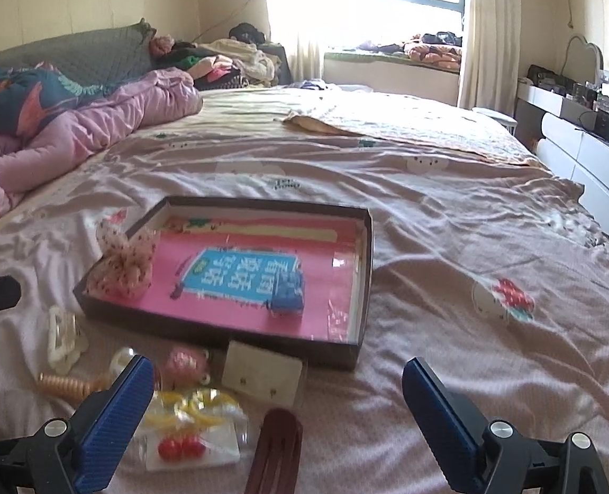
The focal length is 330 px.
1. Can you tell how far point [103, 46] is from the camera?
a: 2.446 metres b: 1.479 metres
b
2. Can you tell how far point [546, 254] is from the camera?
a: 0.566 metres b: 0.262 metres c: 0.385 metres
c
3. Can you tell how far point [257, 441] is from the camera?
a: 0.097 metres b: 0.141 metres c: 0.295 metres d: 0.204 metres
d
